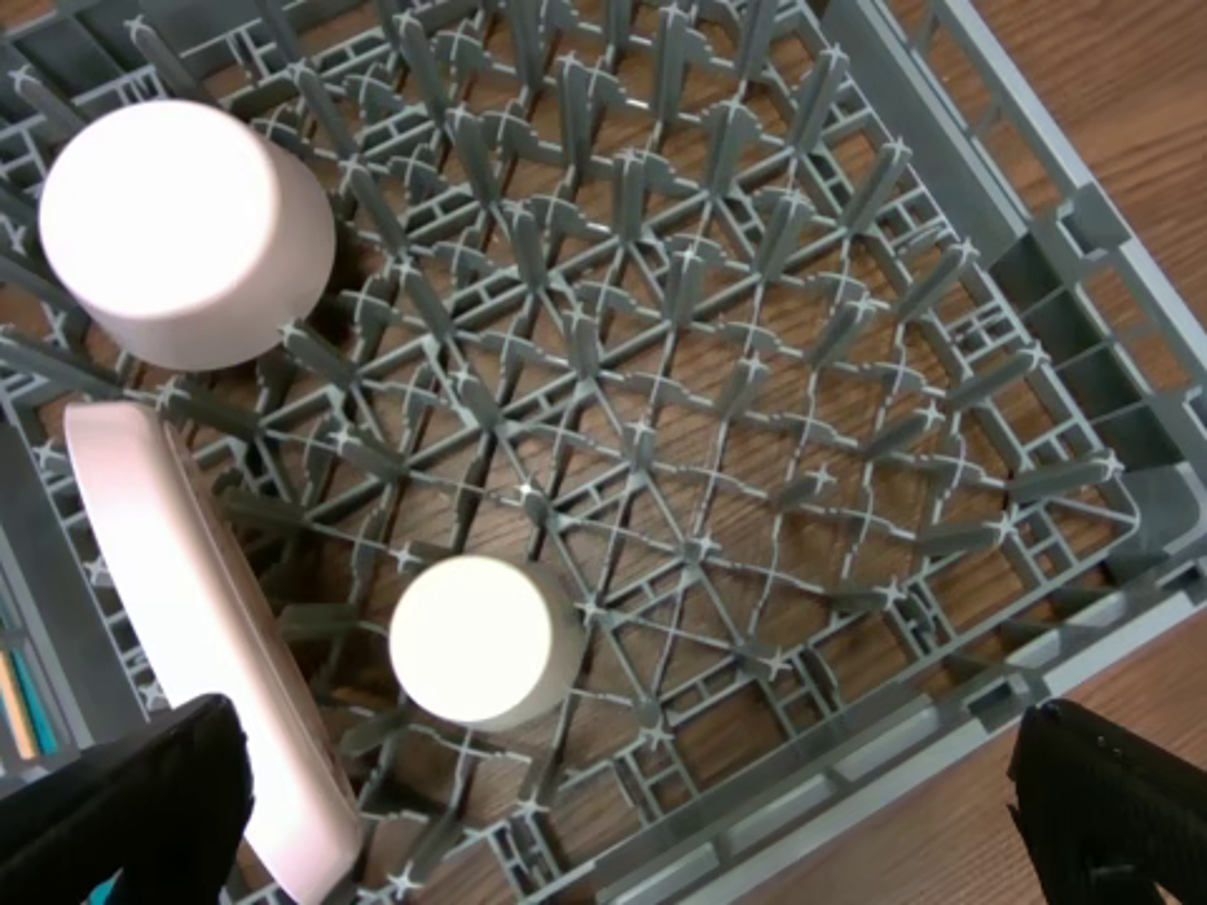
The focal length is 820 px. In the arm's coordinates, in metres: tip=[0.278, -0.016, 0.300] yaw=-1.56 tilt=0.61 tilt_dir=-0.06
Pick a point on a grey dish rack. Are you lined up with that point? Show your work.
Grey dish rack: at (614, 373)
Going straight down, the gripper lands at: (606, 634)
Error right in the image ~ 0.003 m
Error up in the image ~ 0.128 m
Image right, in the arm's axes = (cos(yaw), sin(yaw)) = (cos(-1.56), sin(-1.56)) = (0.011, -1.000)
Image up, in the arm's axes = (-sin(yaw), cos(yaw)) = (1.000, 0.011)
Move = error right * image right + error up * image up = 0.003 * (0.011, -1.000) + 0.128 * (1.000, 0.011) = (0.128, -0.002) m
Target = tip + move = (0.278, -0.016) + (0.128, -0.002) = (0.406, -0.018) m
Distance to move = sqrt(0.128**2 + (-0.002)**2) = 0.128 m
Lined up (within 0.02 m)? 0.128 >= 0.02, so no
